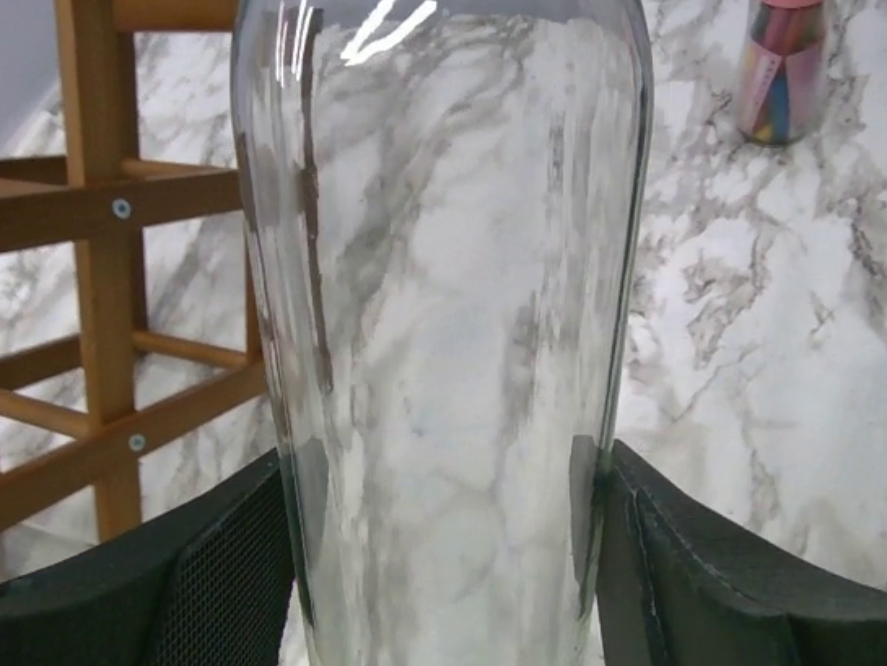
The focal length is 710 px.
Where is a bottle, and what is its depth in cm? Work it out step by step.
Position in the image: (778, 98)
Edges: (744, 48), (825, 58)
Size in pixels = sqrt((825 - 744)**2 + (58 - 48)**2) = 82 px
Real size ~ 4.4 cm
Distance from the camera = focal length * real size / size in pixels = 710 * 4.4 / 82 = 38.1 cm
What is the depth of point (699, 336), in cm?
37.2
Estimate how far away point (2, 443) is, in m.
0.437
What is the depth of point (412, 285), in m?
0.088
